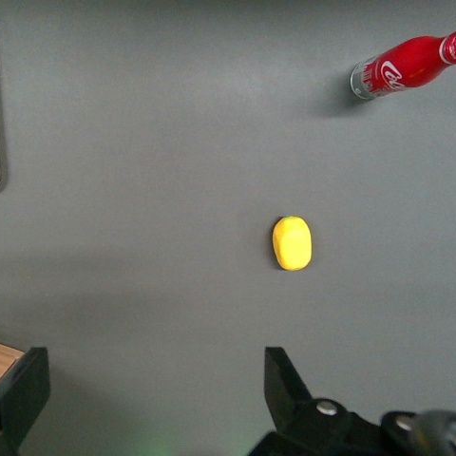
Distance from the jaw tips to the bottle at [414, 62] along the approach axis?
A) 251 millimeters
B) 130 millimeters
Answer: A)
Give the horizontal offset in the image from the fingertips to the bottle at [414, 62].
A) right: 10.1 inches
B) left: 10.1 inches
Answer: A)
